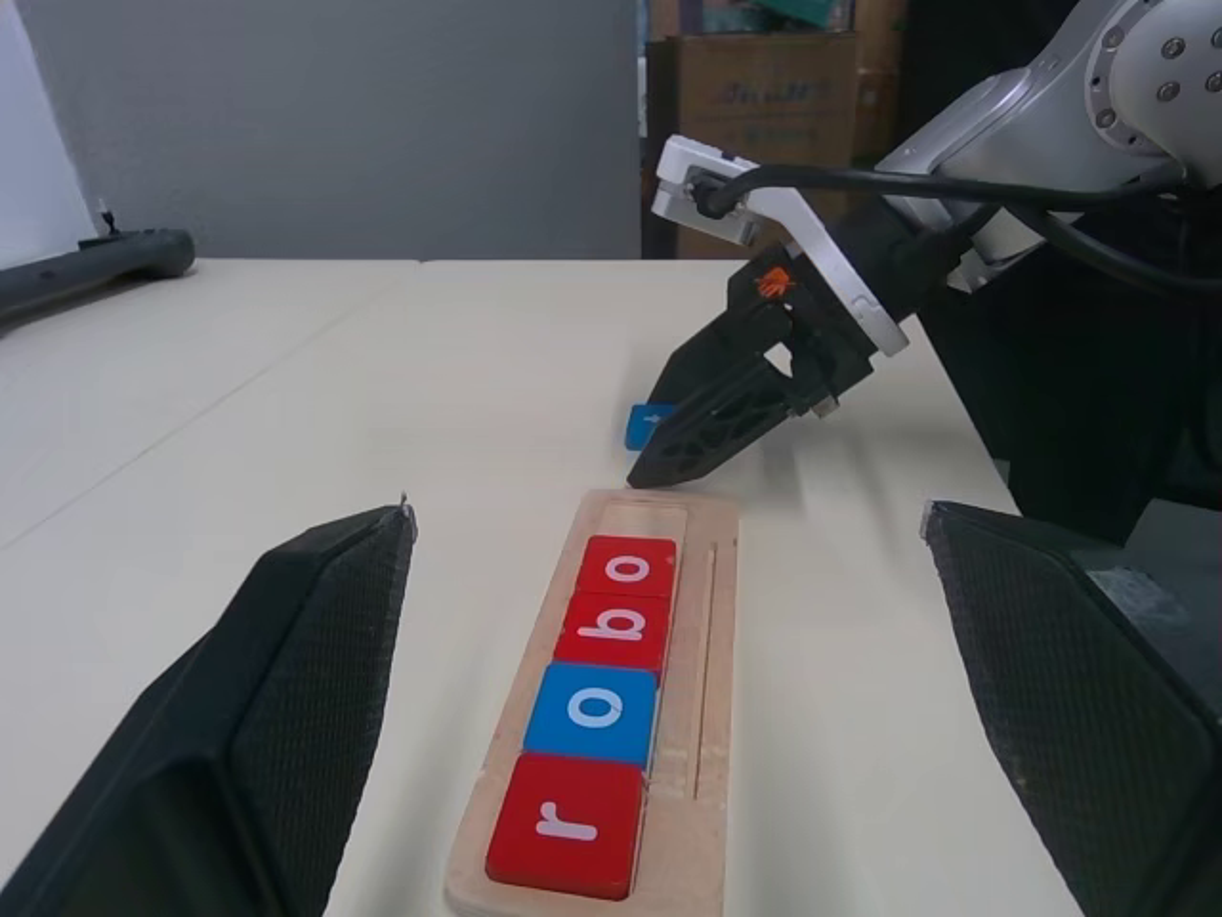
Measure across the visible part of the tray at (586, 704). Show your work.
True span ≈ 5.4 cm
Opposite edges: (506, 701), (730, 711)
Span in the image = √((730 - 506)² + (711 - 701)²) = 224 px
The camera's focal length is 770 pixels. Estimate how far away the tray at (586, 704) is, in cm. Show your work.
Distance = focal length · true span / span in the image = 770 · 5.4 / 224 = 18.6 cm
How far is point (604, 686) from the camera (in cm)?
18.7
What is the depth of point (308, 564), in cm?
7.6
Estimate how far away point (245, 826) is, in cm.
6.0
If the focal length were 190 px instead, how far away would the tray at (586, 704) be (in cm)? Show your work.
Distance = focal length · true span / span in the image = 190 · 5.4 / 224 = 4.6 cm
